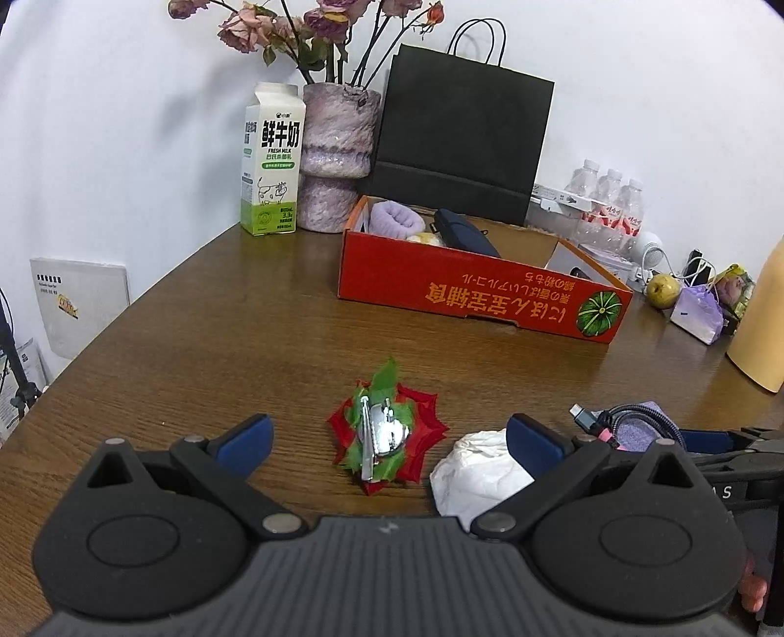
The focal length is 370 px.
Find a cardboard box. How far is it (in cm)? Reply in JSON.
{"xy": [545, 286], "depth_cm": 35.2}
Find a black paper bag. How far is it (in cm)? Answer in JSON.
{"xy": [461, 135], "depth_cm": 50.3}
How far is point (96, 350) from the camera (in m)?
0.22
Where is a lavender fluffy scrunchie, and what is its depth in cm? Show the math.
Position in the image: (393, 220)
Opposite edges: (370, 215), (425, 226)
Size in the image = sqrt((425 - 370)^2 + (226 - 215)^2) = 56 px
True size ≈ 7.7 cm
Distance = focal length * true size / size in the image = 370 * 7.7 / 56 = 50.9 cm
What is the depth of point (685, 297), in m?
0.50
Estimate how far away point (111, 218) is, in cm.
64.4
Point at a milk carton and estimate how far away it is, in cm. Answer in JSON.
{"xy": [276, 113], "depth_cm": 43.7}
